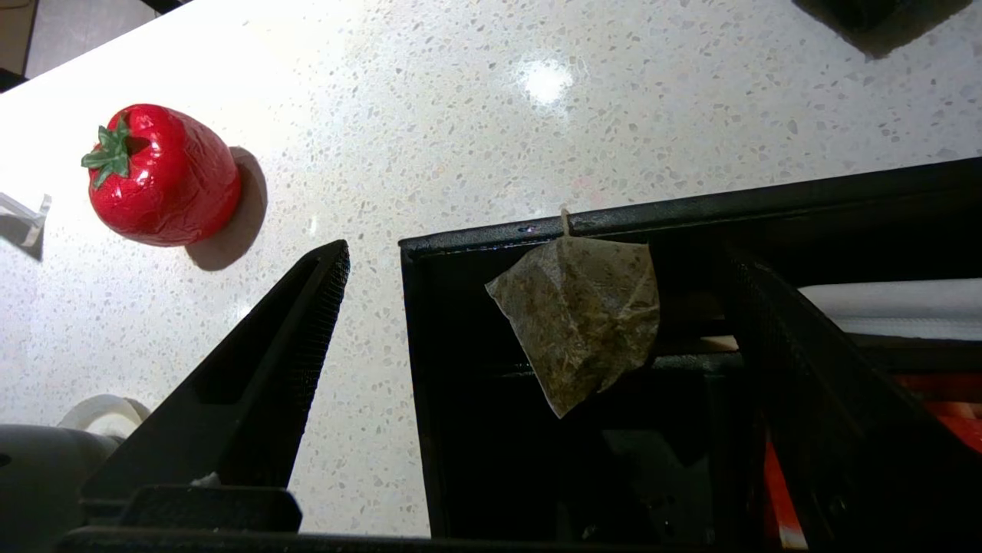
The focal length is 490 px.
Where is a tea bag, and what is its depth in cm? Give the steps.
Location: (588, 319)
Edges: (518, 341), (651, 257)
Apparent size = sqrt((651 - 518)^2 + (341 - 257)^2) = 157 px
Physical size ≈ 3.9 cm
Distance = focal length * physical size / apparent size = 490 * 3.9 / 157 = 12.2 cm
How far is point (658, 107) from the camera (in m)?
0.216
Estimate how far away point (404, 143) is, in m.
0.262
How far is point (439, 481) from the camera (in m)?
0.141
